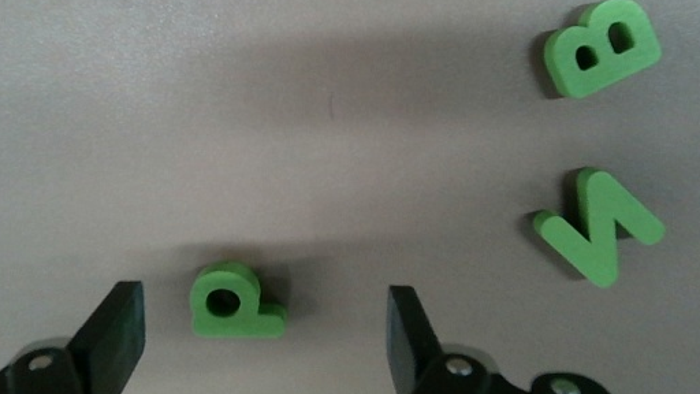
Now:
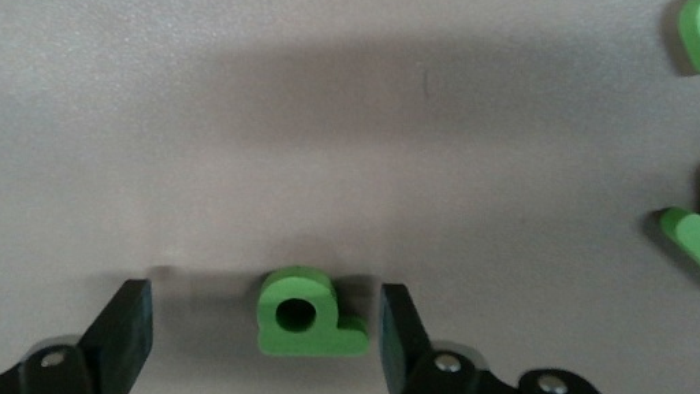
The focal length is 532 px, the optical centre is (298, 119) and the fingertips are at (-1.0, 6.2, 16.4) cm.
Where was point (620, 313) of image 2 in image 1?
[501, 300]
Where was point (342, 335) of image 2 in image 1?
[262, 320]
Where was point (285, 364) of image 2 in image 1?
[212, 344]
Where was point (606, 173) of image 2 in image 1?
[487, 180]
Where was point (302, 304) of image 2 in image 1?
[228, 294]
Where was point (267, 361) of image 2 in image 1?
[197, 341]
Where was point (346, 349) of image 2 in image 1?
[265, 332]
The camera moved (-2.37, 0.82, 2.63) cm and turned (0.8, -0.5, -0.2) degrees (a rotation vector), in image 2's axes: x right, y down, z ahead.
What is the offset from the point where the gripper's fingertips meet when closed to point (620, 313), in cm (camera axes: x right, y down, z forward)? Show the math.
In image 1: (501, 300)
Lens distortion: small
Corrected for the turn = (501, 300) rotated by (-0.8, 0.5, 0.2) degrees = (507, 310)
Shift in x = 507 - 620 = -113 px
Pixels from centre = 507 - 298 = 209 px
Depth = (focal length · move right - pixels from centre · move ahead) / shift = (532 · (-2.37) - 209 · 2.63) / (-113) = (-1260.84 - 549.67) / (-113) = -1810.51 / (-113) = 16.0 cm
Right of the camera = (x - centre x) · depth / focal length = (620 - 298) · 16.0 / 532 = 9.7 cm
Down from the camera = (y - centre y) · depth / focal length = (313 - 119) · 16.0 / 532 = 5.8 cm
From the fingertips = (right, down, depth) - fingertips = (9.7, 5.8, 16.0) - (-1.0, 6.2, 16.4) = (10.7, -0.4, -0.4) cm
Between the fingers? no
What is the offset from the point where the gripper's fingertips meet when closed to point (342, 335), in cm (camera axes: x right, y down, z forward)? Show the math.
In image 1: (262, 320)
Lens distortion: small
Corrected for the turn = (262, 320) rotated by (-0.8, 0.5, 0.2) degrees = (266, 328)
Shift in x = 266 - 342 = -76 px
Pixels from centre = 266 - 298 = -32 px
Depth = (focal length · move right - pixels from centre · move ahead) / shift = (532 · (-2.37) - (-32) · 2.63) / (-76) = (-1260.84 - (-84.16)) / (-76) = -1176.68 / (-76) = 15.5 cm
Right of the camera = (x - centre x) · depth / focal length = (342 - 298) · 15.5 / 532 = 1.3 cm
Down from the camera = (y - centre y) · depth / focal length = (335 - 119) · 15.5 / 532 = 6.3 cm
From the fingertips = (right, down, depth) - fingertips = (1.3, 6.3, 15.5) - (-1.0, 6.2, 16.4) = (2.3, 0.1, -0.9) cm
Between the fingers? maybe
